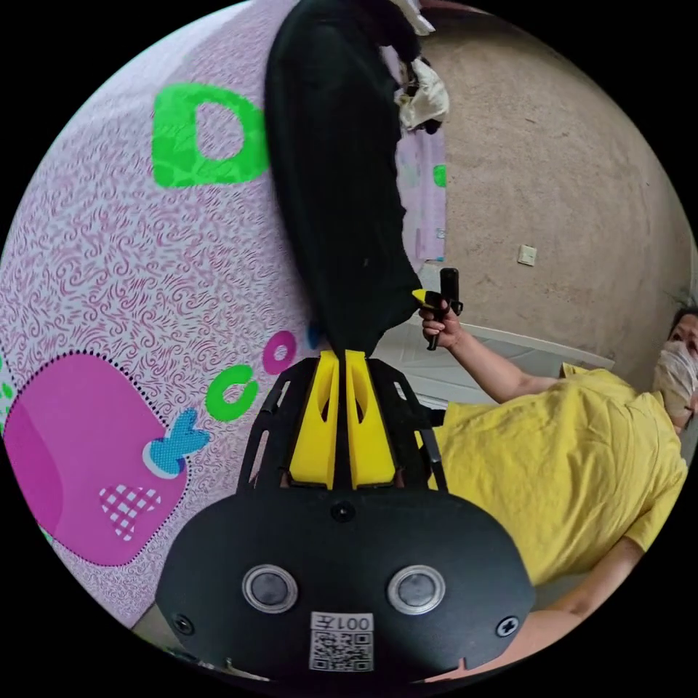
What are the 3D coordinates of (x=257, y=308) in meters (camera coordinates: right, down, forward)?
(-0.069, -0.034, 0.140)

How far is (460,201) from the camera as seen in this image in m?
0.75

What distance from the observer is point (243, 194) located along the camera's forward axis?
9.9 cm

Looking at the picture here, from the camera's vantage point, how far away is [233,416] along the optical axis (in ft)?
0.45

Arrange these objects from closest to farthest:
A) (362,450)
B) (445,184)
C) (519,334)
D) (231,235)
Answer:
1. (362,450)
2. (231,235)
3. (445,184)
4. (519,334)

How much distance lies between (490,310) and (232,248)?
1.26m

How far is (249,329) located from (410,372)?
1808mm

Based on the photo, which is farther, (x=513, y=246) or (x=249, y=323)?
(x=513, y=246)

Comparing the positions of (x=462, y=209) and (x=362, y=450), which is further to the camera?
(x=462, y=209)

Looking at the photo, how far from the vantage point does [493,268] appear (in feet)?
2.87

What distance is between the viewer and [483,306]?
1.01 meters

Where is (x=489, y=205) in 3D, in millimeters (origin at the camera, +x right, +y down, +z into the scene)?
(671, -721, 701)

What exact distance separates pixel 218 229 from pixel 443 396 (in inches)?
75.59

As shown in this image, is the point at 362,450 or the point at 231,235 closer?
the point at 362,450

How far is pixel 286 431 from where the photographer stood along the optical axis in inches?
2.90

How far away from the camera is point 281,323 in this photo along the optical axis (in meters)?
0.17

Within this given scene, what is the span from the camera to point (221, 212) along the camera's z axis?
0.09 meters

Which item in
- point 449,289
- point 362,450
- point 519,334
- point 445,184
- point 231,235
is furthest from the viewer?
point 519,334

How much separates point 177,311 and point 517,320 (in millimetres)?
1405

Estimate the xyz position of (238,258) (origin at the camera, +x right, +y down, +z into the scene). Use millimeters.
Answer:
(-74, -63, 115)

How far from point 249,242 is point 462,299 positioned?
1.18m

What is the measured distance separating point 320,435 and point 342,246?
0.19 meters

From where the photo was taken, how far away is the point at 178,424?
0.315 ft
